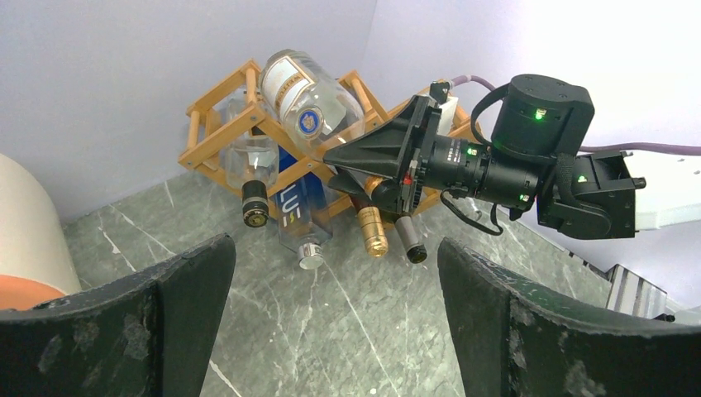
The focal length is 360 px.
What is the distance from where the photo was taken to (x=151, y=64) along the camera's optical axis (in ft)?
1.625

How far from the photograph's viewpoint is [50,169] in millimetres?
471

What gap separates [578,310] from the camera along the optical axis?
0.075 m

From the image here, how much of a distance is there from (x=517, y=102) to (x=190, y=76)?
1.561ft

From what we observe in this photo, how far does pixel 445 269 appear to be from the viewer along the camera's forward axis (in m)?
0.136

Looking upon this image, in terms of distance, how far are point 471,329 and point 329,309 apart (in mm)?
428

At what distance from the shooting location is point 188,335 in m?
0.105

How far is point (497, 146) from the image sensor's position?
0.335 metres

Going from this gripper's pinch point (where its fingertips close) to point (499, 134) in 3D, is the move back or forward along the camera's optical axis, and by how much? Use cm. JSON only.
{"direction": "forward", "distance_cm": 17.9}

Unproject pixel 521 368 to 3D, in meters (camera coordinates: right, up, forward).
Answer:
(0.038, -0.037, 0.077)

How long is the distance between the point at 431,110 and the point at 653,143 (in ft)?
1.570

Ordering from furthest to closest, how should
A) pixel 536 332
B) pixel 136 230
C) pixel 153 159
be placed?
pixel 153 159, pixel 136 230, pixel 536 332

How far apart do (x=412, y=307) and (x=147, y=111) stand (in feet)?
1.631

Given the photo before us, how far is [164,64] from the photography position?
0.509 meters

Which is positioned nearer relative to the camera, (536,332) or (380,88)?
(536,332)

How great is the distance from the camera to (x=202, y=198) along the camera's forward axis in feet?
2.009

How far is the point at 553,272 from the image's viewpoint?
0.662 m

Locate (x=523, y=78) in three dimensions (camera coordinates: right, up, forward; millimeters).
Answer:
(153, 107, 312)

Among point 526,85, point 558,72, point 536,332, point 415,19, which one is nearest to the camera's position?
point 536,332

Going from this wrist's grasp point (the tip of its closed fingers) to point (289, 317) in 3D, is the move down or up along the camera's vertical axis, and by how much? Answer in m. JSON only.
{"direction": "down", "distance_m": 0.144}

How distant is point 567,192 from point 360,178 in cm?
19.3

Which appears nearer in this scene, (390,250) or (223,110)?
(223,110)

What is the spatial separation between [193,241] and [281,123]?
24.6cm

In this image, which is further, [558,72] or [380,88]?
[380,88]

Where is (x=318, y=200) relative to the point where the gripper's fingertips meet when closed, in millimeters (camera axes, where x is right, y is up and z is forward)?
(-40, 18, 389)

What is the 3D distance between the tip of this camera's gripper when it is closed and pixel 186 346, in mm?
67

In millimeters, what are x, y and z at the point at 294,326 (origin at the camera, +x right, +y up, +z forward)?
(-75, -171, 485)
